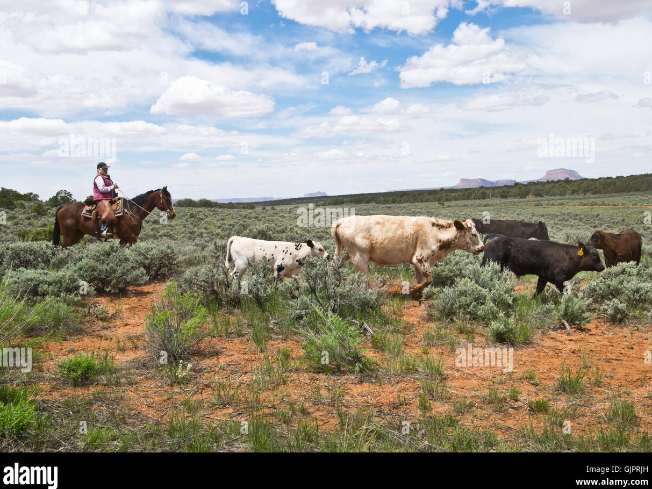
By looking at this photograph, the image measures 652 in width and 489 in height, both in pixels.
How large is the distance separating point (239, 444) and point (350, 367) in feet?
6.47

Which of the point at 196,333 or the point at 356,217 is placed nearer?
the point at 196,333

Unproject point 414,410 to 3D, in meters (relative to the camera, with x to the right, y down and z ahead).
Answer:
(0.86, 1.62, 4.18)

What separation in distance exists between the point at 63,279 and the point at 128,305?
1.28 meters

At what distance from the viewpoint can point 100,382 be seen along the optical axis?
187 inches

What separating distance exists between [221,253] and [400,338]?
185 inches

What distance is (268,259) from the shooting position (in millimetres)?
9242

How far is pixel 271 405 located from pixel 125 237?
35.1 ft

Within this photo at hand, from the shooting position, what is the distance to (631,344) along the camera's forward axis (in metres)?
6.47

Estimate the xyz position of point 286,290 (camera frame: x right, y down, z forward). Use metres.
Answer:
(-0.75, 0.88, 8.09)

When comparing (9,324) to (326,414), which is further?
(9,324)

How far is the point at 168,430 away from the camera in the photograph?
12.0 ft

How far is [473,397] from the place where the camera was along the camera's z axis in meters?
4.51

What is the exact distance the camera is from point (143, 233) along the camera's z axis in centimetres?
2199

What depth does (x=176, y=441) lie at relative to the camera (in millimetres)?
3483

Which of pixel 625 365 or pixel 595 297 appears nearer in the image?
pixel 625 365

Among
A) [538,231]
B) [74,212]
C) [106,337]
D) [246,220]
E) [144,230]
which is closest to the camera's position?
[106,337]

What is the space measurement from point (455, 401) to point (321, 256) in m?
5.32

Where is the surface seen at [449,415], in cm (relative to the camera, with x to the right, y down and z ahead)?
(113, 156, 393)

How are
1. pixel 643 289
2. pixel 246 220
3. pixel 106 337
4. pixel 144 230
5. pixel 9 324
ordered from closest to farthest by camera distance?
pixel 9 324 → pixel 106 337 → pixel 643 289 → pixel 144 230 → pixel 246 220

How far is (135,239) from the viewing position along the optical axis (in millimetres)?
13269

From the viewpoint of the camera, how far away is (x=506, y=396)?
14.8 ft
